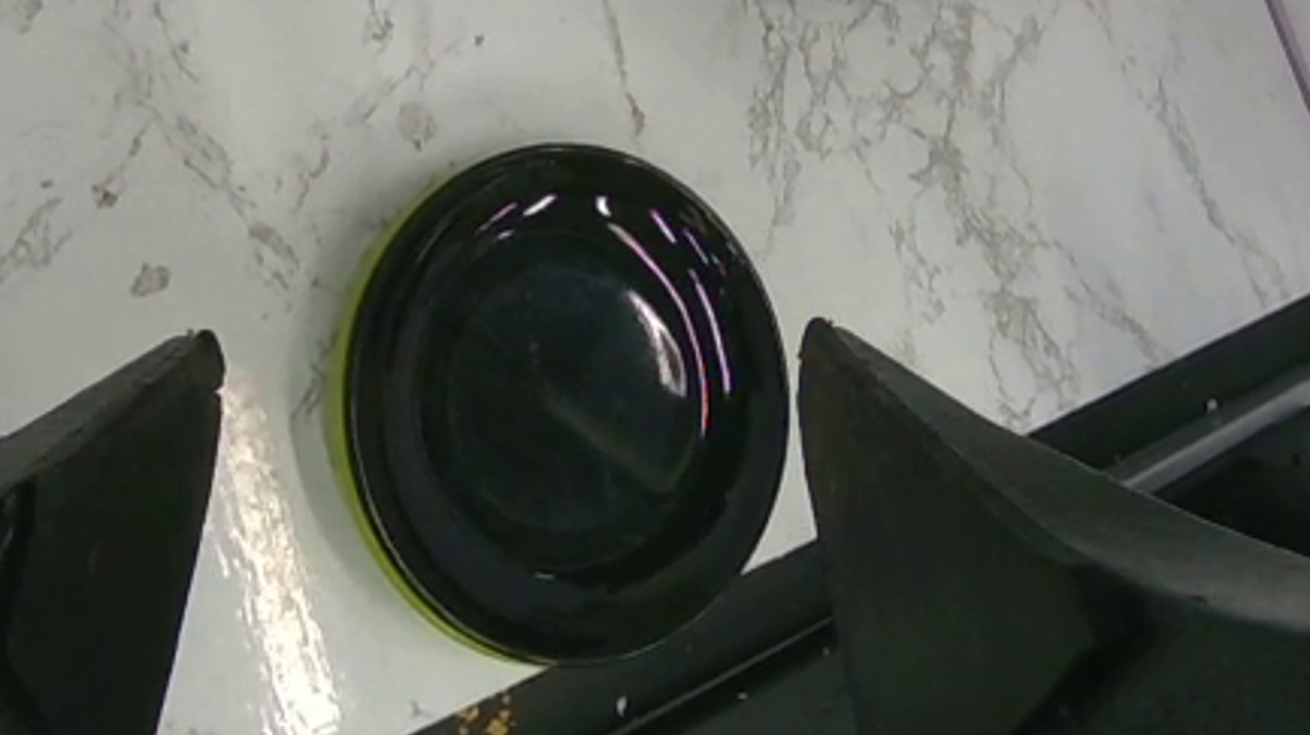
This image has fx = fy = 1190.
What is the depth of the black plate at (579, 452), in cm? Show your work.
True size ≈ 14.5 cm
Edges: (565, 146), (565, 660)
Apparent size = 660 - 146 = 514 px
Distance from the camera = focal length × true size / apparent size = 1190 × 14.5 / 514 = 33.6 cm
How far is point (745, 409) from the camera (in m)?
0.370
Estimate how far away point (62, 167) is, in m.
0.306
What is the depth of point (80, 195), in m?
0.308
